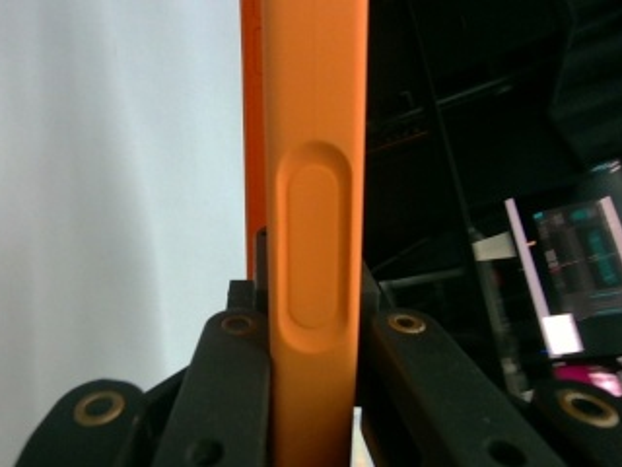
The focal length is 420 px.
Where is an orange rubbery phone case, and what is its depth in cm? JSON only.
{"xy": [313, 32], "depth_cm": 5.1}
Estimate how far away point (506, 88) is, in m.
1.804
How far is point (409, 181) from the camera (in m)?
1.795
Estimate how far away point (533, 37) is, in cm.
129.9
